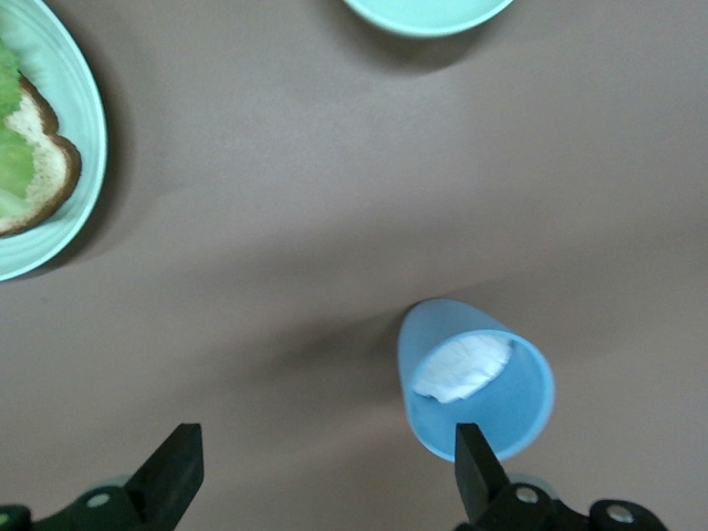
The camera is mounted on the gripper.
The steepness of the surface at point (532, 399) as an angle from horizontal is 88 degrees.
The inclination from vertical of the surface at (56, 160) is 79 degrees.
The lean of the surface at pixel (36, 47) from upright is 84 degrees.
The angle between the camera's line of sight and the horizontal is 78 degrees.
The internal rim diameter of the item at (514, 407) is 7.4 centimeters.
